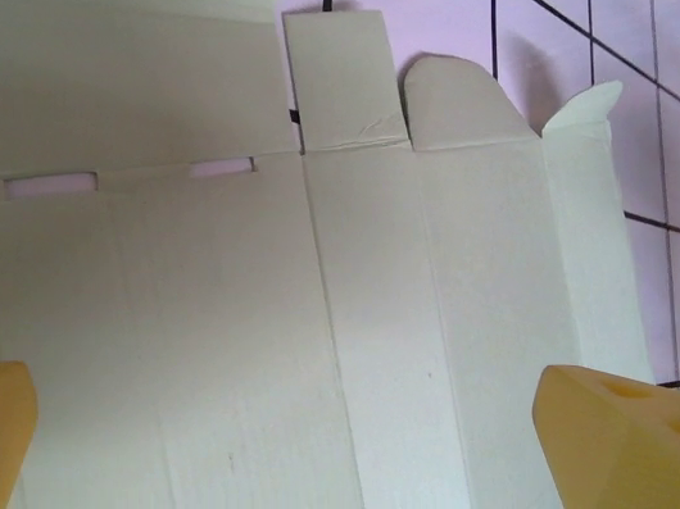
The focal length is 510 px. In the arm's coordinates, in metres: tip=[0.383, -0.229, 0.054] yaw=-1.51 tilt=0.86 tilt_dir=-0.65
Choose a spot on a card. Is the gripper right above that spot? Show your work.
Card: at (254, 317)
Going straight down, the gripper lands at: (178, 360)
Error right in the picture ≈ 0.023 m
Error up in the picture ≈ 0.011 m
Picture right, in the arm's axes = (cos(yaw), sin(yaw)) = (cos(-1.51), sin(-1.51)) = (0.061, -0.998)
Picture up, in the arm's axes = (-sin(yaw), cos(yaw)) = (0.998, 0.061)
Move = error right × picture right + error up × picture up = 0.023 × (0.061, -0.998) + 0.011 × (0.998, 0.061) = (0.012, -0.022) m
Target = tip + move = (0.383, -0.229) + (0.012, -0.022) = (0.395, -0.251) m
Distance to move = √(0.012² + (-0.022)²) = 0.025 m
Lined up (within 0.02 m)? 0.025 ≥ 0.02, so no
